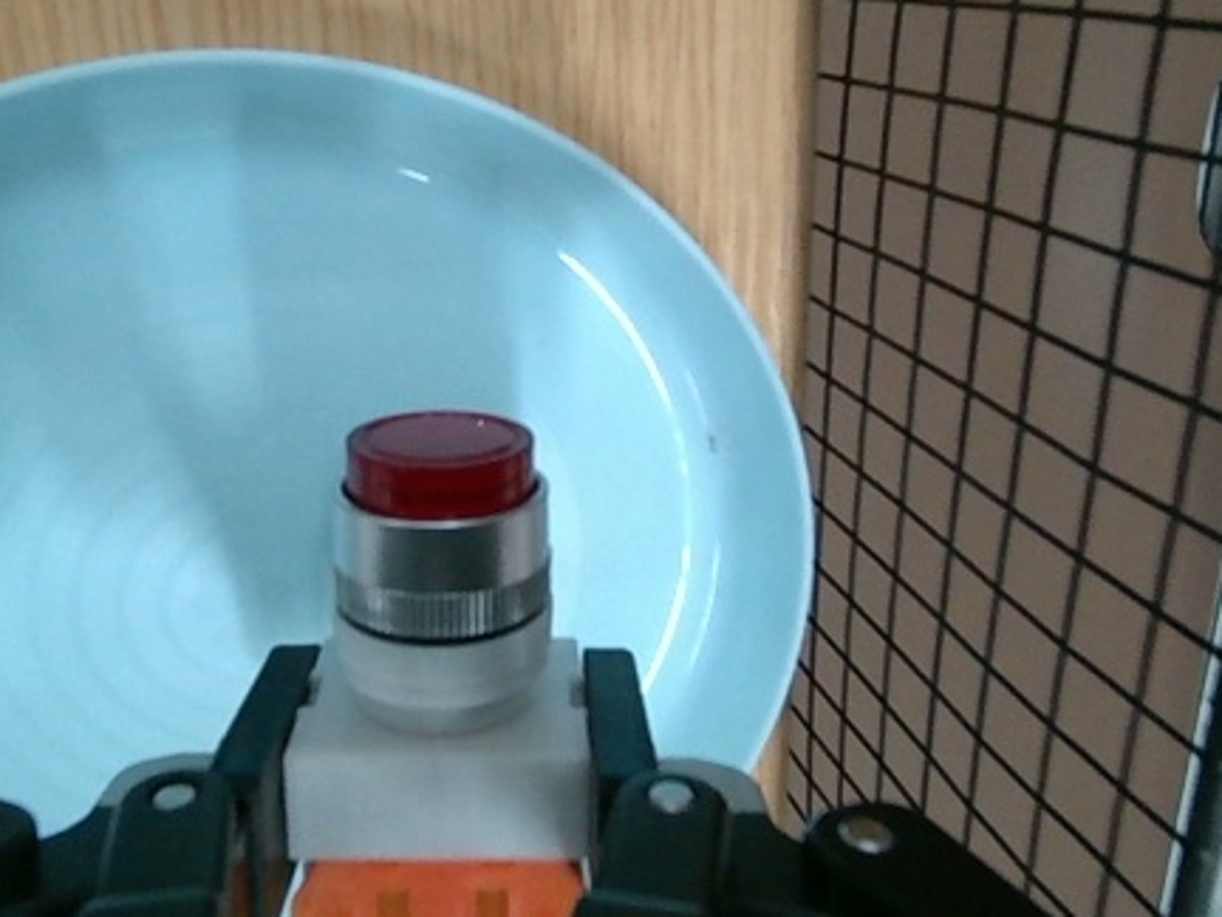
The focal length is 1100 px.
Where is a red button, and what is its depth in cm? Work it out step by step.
Position in the image: (417, 465)
Endpoints: (349, 465), (533, 465)
Apparent size = 533 - 349 = 184 px
Physical size ≈ 2.3 cm
Depth = focal length × physical size / apparent size = 1100 × 2.3 / 184 = 13.8 cm
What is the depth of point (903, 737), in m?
0.193
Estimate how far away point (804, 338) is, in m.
0.197
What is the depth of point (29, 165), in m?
0.147
